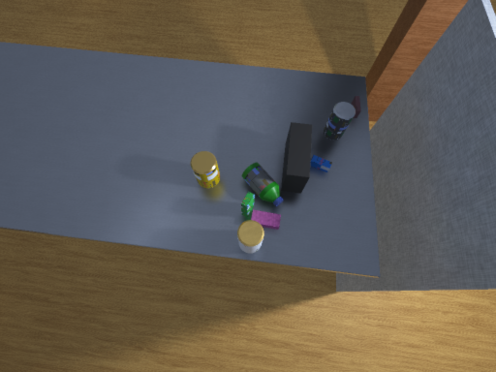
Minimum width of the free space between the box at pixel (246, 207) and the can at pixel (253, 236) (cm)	3.9
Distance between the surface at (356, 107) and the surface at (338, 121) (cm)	15.7
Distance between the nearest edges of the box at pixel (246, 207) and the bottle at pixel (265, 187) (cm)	2.6
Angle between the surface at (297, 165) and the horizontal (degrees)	0
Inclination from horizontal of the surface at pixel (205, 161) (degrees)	0
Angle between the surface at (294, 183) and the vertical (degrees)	0
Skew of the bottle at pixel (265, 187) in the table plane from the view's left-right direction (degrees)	51
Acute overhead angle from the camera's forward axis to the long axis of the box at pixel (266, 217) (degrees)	80
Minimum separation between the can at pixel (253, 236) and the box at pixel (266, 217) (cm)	1.7
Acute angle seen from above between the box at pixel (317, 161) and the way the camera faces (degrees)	65
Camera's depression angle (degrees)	67
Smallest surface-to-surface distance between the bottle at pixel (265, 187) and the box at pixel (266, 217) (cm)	2.1
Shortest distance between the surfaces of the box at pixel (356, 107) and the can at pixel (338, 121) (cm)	6.7
